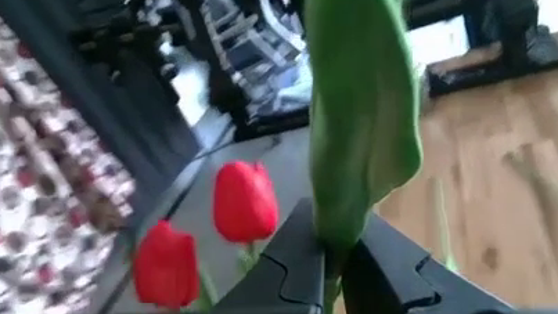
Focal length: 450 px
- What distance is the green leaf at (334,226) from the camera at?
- About 0.08 meters.
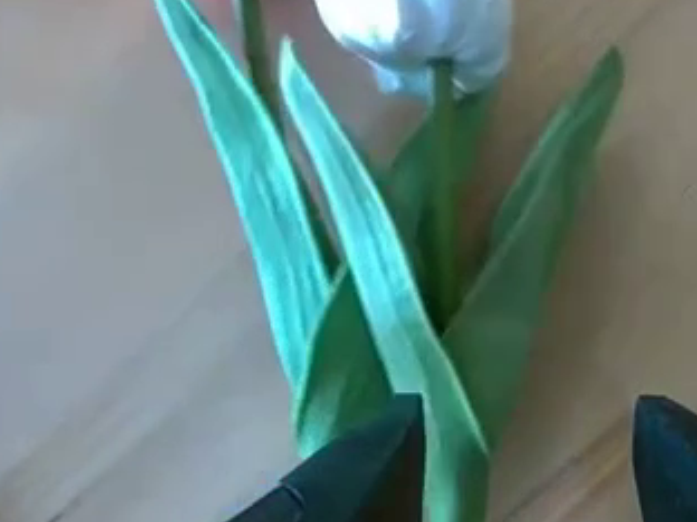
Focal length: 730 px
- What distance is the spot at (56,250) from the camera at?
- About 0.16 meters.
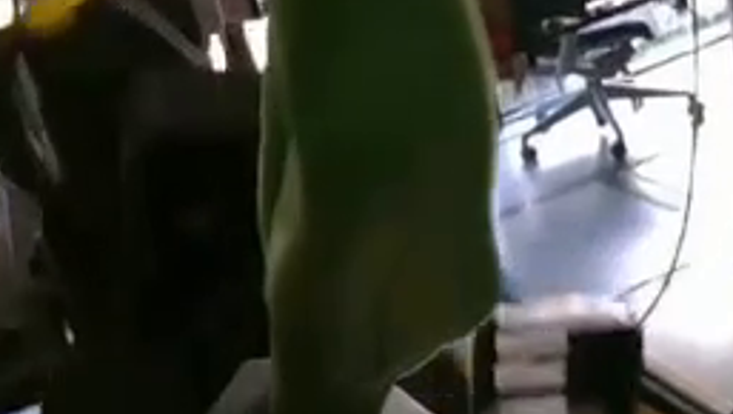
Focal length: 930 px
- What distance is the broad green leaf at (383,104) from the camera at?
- About 0.07 meters.
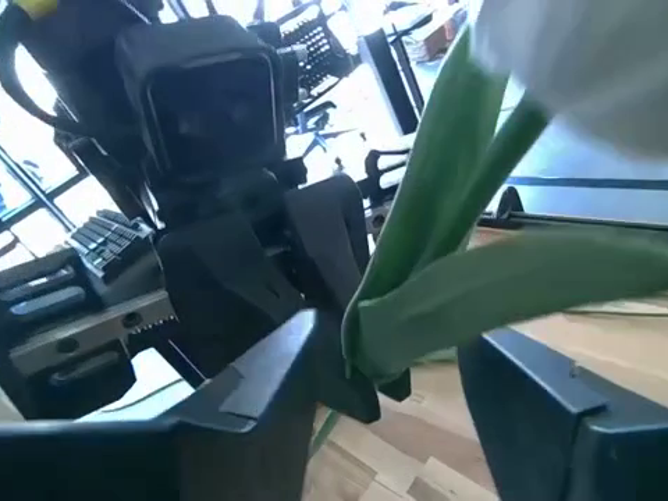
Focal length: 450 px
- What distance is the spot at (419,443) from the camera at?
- About 0.48 meters.
